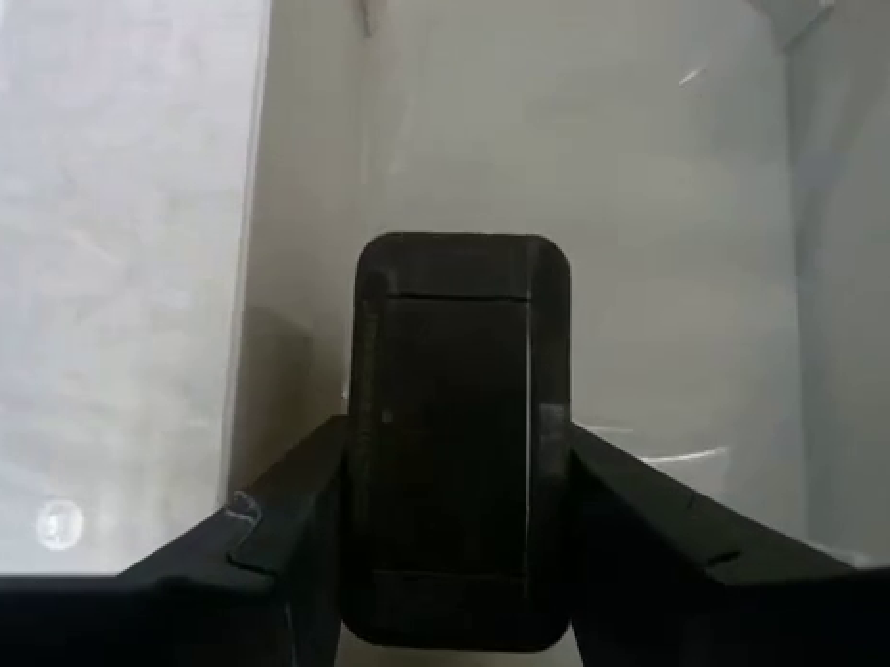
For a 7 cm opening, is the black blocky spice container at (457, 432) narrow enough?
Yes.

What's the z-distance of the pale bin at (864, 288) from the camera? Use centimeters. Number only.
15.0

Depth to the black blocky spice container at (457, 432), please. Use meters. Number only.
0.085

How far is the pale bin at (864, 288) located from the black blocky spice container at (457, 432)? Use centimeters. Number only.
12.5

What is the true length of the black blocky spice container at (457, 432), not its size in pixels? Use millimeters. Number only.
57

